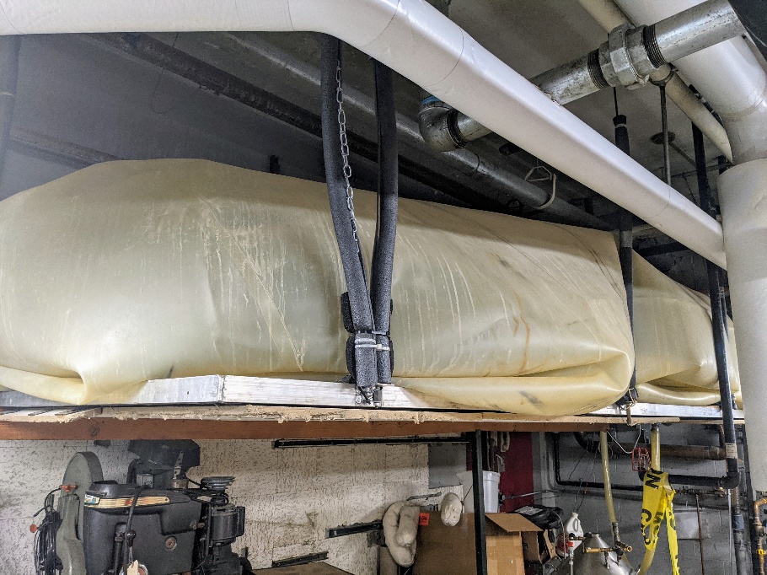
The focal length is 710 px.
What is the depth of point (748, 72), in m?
2.33
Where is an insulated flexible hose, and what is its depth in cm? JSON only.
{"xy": [345, 219], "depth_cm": 167.1}
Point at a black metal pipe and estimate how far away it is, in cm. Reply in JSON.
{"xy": [281, 110], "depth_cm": 271.5}
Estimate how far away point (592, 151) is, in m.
2.03
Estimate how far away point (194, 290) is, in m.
1.64
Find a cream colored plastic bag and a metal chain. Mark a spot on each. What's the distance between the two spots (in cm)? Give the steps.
Cream colored plastic bag: pixel (676, 342), depth ≈ 285.0 cm
Metal chain: pixel (345, 153), depth ≈ 171.1 cm
Difference in the image plane ≈ 138.7 cm
Depth difference = 285.0 − 171.1 = 113.9 cm
Straight-line distance = √(difference in the image plane² + depth difference²) = √(138.7² + 113.9²) = 179.5 cm
